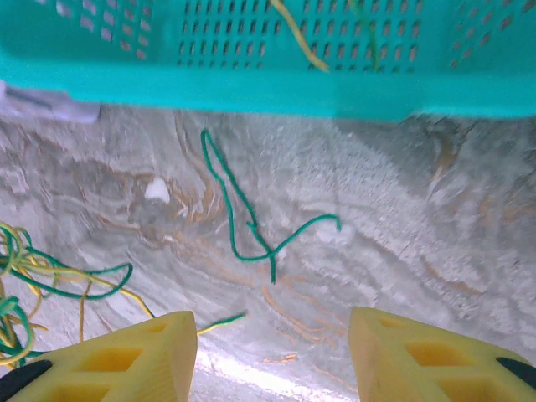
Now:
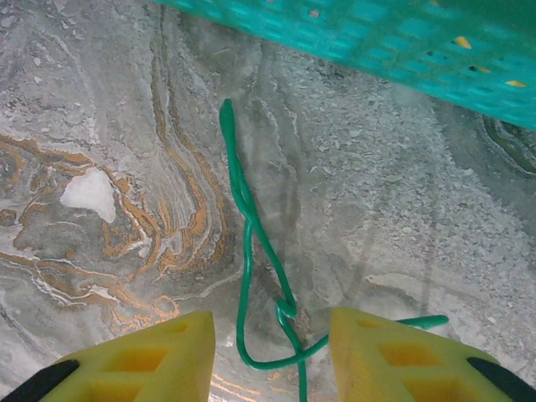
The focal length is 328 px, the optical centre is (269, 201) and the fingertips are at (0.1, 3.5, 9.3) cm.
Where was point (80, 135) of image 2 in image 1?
[149, 162]
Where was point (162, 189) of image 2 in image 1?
[189, 181]
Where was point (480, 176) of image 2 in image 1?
[358, 135]
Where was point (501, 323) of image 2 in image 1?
[388, 220]
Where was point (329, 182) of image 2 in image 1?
[271, 159]
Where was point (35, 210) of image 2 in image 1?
[135, 203]
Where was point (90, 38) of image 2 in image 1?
[146, 116]
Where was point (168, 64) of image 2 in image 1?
[182, 119]
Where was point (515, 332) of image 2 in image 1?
[398, 223]
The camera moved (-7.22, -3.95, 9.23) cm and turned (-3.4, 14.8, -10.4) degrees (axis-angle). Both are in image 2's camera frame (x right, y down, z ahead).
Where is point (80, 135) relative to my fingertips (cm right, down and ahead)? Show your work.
Match in image 1: (149, 162)
Lens distortion: small
Without the rotation = (149, 162) rotated by (3.4, -14.8, 10.4) degrees = (52, 102)
Disparity in y = 102 - 135 = -33 px
Pixels from centre = 102 - 201 = -99 px
Depth = (focal length * move down - pixels from centre * move ahead) / disparity = (328 * (-3.95) - (-99) * 9.23) / (-33) = (-1295.6 - (-913.77)) / (-33) = -381.83 / (-33) = 11.6 cm
Right of the camera = (x - centre x) * depth / focal length = (80 - 269) * 11.6 / 328 = -6.7 cm
Down from the camera = (y - centre y) * depth / focal length = (135 - 201) * 11.6 / 328 = -2.3 cm
From the fingertips = (right, down, depth) - fingertips = (-6.7, -2.3, 11.6) - (0.1, 3.5, 9.3) = (-6.8, -5.8, 2.3) cm
Would the fingertips close on that exact spot? no
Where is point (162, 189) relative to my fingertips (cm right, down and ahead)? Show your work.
Match in image 1: (189, 181)
Lens distortion: small
Without the rotation = (189, 181) rotated by (3.4, -14.8, 10.4) degrees = (98, 134)
Disparity in x = 98 - 162 = -64 px
Pixels from centre = 98 - 269 = -171 px
Depth = (focal length * move right - pixels from centre * move ahead) / disparity = (328 * (-7.22) - (-171) * 9.23) / (-64) = (-2368.16 - (-1578.33)) / (-64) = -789.83 / (-64) = 12.3 cm
Right of the camera = (x - centre x) * depth / focal length = (162 - 269) * 12.3 / 328 = -4.0 cm
Down from the camera = (y - centre y) * depth / focal length = (189 - 201) * 12.3 / 328 = -0.5 cm
From the fingertips = (right, down, depth) - fingertips = (-4.0, -0.5, 12.3) - (0.1, 3.5, 9.3) = (-4.1, -4.0, 3.0) cm
Would the fingertips close on that exact spot? no
